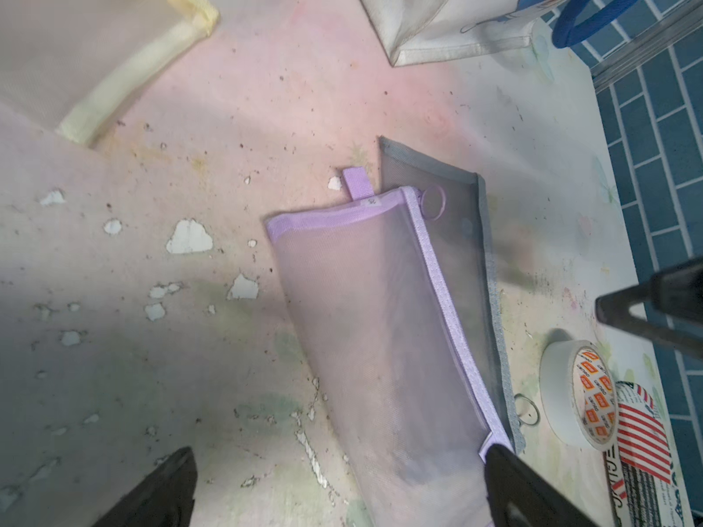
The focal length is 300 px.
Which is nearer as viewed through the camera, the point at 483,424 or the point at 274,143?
the point at 274,143

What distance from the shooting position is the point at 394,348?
0.645ft

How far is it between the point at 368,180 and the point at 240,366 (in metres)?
0.146

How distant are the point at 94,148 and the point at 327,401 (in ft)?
0.541

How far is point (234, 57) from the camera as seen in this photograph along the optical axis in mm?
188

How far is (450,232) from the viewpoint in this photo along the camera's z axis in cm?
25.7

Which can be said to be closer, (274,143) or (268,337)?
(268,337)

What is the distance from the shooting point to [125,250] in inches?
5.20

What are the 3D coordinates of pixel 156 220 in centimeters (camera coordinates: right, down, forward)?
(-9.5, -1.9, 14.2)

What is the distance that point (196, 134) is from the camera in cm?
16.3

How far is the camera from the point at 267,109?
0.627 feet

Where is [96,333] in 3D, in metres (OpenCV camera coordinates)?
(-0.108, 0.028, 0.120)

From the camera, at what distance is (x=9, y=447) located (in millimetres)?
98

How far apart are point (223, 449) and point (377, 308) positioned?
4.49 inches

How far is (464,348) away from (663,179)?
0.599m

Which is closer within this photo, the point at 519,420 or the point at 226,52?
the point at 226,52

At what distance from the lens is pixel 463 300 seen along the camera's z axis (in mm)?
246

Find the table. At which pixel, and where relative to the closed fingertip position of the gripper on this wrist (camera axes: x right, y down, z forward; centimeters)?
[79, 355], offset (-10.8, -2.1, 2.3)
